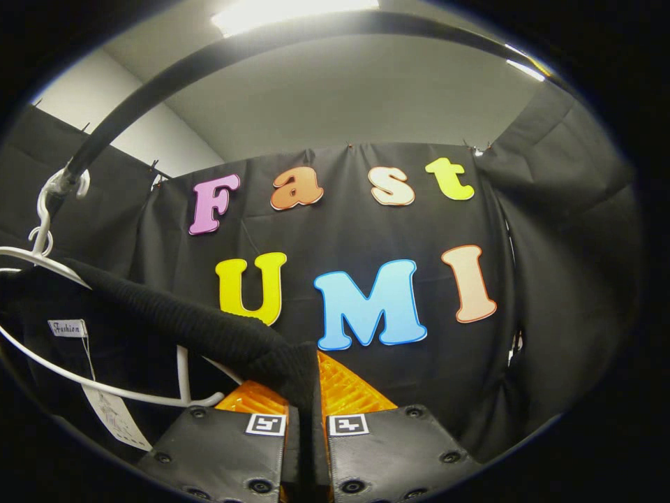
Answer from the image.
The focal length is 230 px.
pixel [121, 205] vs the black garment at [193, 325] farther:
pixel [121, 205]
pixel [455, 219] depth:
75.2 centimetres
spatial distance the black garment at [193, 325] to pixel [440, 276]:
70.2 centimetres
